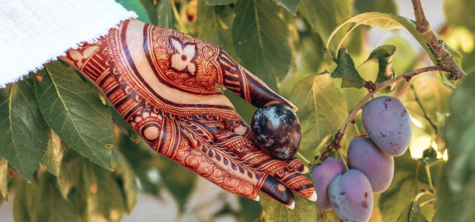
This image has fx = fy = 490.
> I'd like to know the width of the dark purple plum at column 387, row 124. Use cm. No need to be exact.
4 cm
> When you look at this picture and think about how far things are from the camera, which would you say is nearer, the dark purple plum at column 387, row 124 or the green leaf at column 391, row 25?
the dark purple plum
